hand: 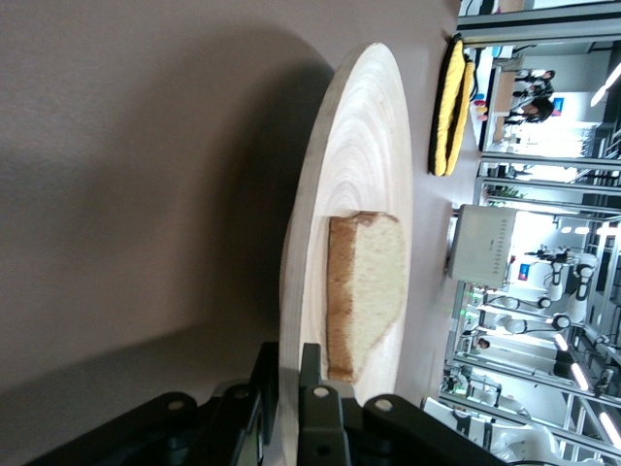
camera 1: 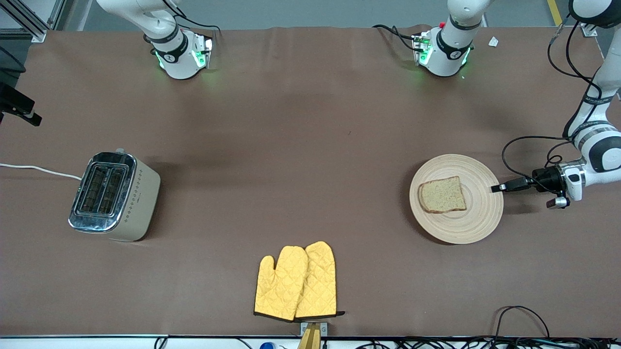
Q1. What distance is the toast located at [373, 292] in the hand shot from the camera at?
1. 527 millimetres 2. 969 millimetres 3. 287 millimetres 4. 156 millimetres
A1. 3.

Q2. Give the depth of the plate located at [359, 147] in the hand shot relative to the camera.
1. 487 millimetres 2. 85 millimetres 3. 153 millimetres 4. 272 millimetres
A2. 4.

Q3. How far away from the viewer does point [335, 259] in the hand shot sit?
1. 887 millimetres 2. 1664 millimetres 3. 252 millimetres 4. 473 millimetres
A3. 3.

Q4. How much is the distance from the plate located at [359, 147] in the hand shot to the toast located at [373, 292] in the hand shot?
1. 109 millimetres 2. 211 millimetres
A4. 1.

